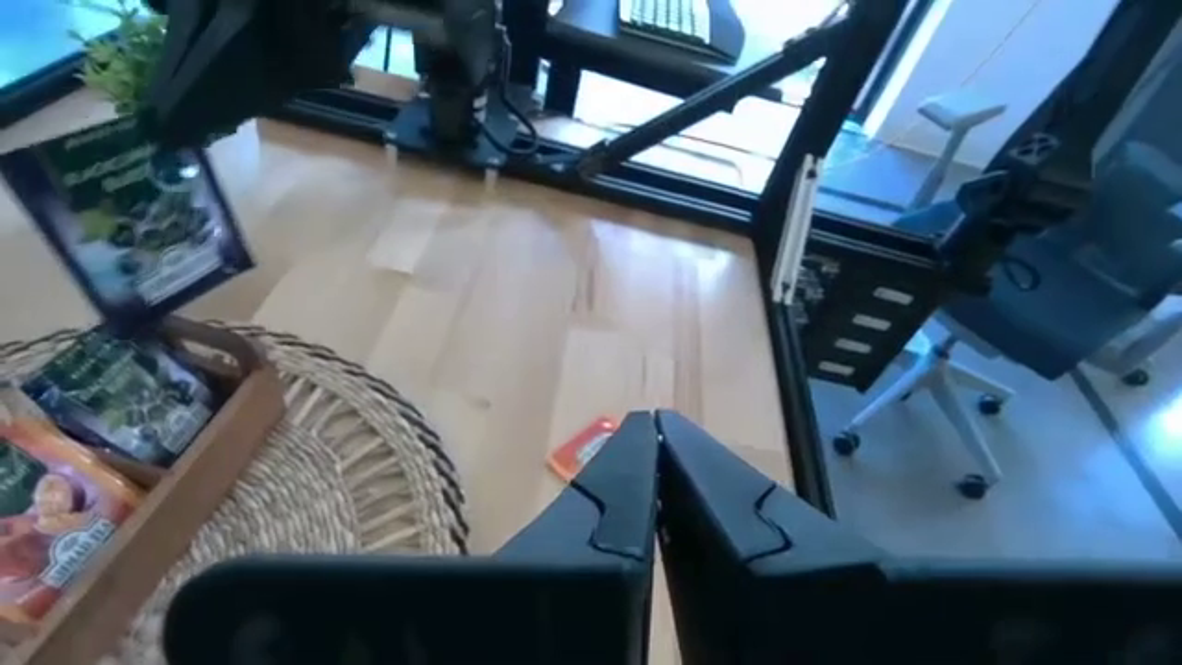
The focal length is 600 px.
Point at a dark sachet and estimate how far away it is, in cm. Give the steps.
Location: (120, 396)
Endpoints: (83, 440), (165, 348)
Size in the image = sqrt((165 - 83)^2 + (440 - 348)^2) = 123 px
Real size ≈ 6.3 cm
Depth = focal length * real size / size in the image = 600 * 6.3 / 123 = 30.7 cm
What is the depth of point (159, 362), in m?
0.34
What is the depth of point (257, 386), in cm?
34.8
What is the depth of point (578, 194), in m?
0.67
